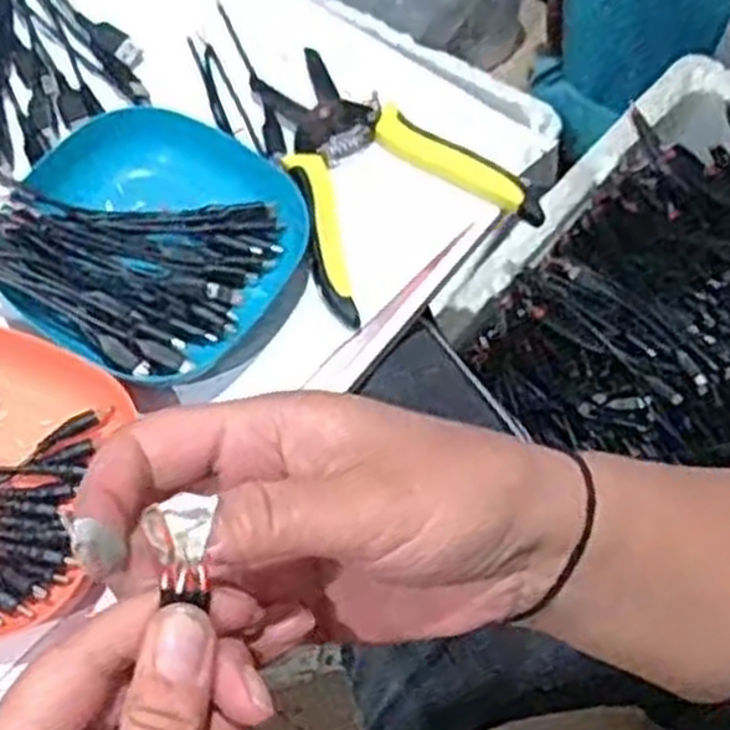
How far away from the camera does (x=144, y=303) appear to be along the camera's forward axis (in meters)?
0.471

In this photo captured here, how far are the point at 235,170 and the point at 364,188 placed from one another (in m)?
0.067

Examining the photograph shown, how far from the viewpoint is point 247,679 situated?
9.25 inches

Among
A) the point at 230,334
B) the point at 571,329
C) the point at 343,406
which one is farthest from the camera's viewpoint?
the point at 571,329

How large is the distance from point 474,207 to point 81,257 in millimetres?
201

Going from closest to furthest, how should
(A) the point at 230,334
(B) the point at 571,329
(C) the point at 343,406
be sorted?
(C) the point at 343,406
(A) the point at 230,334
(B) the point at 571,329

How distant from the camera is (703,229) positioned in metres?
0.784

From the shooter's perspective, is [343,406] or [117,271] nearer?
[343,406]

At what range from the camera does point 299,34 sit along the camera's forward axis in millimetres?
568

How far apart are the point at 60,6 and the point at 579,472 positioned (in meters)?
0.427

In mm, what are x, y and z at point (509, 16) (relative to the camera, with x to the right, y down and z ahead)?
(152, -378, 1162)

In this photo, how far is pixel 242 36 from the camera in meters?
0.567

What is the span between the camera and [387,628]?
0.940ft

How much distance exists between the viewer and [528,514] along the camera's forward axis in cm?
27.5

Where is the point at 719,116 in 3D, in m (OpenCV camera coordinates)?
(0.280, -0.196, 0.866)

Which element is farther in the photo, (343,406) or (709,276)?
(709,276)

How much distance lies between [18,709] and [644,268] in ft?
2.075

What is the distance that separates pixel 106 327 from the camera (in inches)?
18.08

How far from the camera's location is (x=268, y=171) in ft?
1.648

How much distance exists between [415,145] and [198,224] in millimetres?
124

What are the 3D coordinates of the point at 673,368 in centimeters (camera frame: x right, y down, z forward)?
(21.3, 0.6, 72.9)

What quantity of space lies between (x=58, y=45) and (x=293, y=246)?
18.8cm

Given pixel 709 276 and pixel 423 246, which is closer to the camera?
pixel 423 246
